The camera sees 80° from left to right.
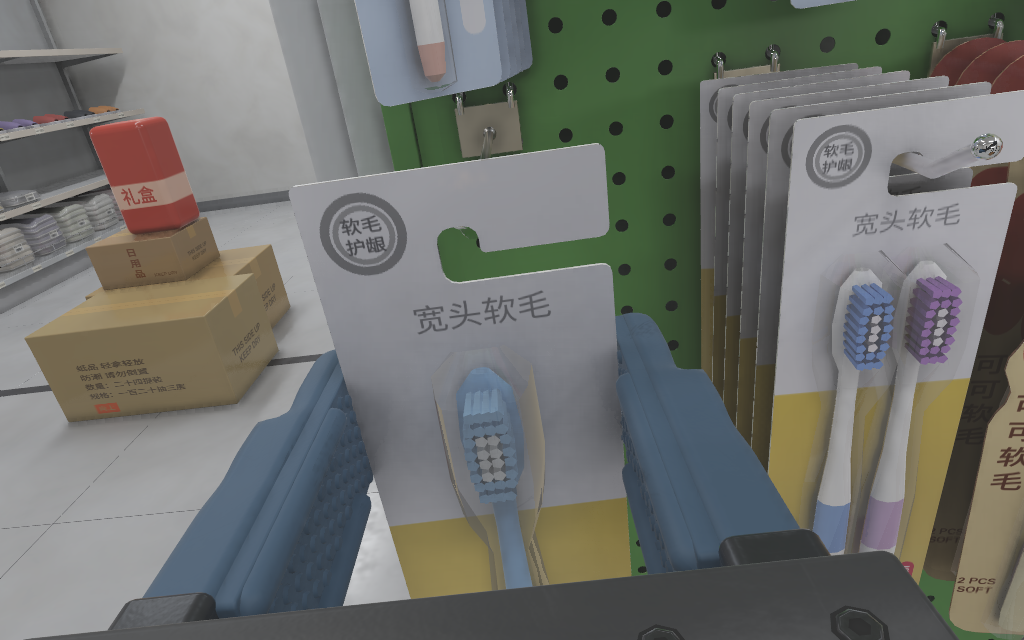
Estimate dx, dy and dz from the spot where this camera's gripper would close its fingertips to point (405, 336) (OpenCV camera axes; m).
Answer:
(-0.017, -0.012, -0.023)

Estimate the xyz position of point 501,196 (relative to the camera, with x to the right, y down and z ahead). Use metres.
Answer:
(-0.002, -0.024, 0.116)

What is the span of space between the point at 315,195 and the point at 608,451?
0.09 m

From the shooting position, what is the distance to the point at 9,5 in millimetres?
4401

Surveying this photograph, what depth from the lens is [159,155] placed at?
2324mm

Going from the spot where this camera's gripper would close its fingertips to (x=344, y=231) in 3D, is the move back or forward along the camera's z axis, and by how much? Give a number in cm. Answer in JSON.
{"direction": "back", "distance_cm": 3.4}

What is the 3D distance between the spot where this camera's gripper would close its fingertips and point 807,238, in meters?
0.10

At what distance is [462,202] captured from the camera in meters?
0.12

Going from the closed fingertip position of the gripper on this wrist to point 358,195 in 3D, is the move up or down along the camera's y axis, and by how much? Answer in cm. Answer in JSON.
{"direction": "up", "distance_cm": 3.9}

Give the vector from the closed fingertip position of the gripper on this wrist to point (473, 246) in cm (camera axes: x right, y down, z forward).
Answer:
(-1.6, -5.5, 17.7)

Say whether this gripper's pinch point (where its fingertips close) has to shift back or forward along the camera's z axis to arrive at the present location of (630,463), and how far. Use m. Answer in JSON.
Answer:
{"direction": "back", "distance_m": 0.023}

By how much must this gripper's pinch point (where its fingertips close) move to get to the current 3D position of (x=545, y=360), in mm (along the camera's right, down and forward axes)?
(13, -6, -20)

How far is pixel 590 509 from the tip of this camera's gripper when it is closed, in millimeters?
41

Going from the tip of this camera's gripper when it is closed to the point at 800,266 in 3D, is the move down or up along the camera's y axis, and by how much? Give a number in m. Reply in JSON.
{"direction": "up", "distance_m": 0.031}

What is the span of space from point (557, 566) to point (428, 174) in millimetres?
108

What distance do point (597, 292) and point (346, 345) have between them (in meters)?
0.05

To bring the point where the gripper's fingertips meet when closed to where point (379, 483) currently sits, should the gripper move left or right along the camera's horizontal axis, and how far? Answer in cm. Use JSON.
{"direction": "left", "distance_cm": 2.7}

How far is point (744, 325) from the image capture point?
230mm

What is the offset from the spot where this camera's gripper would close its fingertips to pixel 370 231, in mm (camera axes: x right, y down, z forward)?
(-22, -32, -34)

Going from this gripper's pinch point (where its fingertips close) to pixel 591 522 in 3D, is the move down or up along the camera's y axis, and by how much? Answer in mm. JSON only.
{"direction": "down", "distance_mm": 36}
